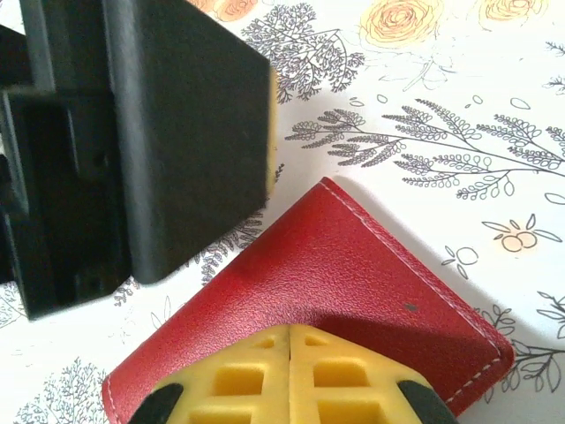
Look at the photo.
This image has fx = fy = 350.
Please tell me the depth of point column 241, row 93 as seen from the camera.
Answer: 0.078 m.
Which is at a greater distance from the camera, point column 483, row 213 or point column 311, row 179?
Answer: Point column 311, row 179 is further.
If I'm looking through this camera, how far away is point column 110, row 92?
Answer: 0.063 m or so.
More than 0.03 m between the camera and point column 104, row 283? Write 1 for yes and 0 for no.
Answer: 1
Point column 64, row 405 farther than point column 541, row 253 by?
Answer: Around 0.041 m, I think.
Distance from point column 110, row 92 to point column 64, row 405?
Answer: They're about 0.138 m apart.
